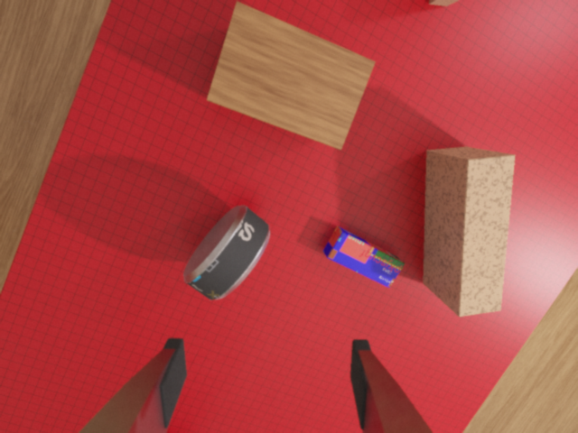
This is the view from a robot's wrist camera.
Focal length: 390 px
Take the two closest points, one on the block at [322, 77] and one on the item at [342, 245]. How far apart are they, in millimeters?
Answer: 90 millimeters
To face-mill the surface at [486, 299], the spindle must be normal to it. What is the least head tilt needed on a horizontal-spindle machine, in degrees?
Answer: 90 degrees
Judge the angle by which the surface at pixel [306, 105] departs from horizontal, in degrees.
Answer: 0 degrees
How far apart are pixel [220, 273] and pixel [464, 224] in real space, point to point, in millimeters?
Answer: 214 millimeters
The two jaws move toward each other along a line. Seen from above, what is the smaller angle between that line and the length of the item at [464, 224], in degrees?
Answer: 86 degrees
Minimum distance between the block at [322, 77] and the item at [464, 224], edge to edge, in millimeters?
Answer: 109 millimeters
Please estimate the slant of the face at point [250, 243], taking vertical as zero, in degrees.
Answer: 50 degrees
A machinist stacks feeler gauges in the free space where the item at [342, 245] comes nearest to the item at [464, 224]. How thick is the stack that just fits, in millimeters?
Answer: 30 millimeters
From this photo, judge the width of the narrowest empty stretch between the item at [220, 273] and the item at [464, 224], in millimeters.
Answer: 168 millimeters
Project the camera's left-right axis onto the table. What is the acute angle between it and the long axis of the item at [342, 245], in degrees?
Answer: 29 degrees
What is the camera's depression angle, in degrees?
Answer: 72 degrees
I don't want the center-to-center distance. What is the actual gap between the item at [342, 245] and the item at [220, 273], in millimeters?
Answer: 71 millimeters
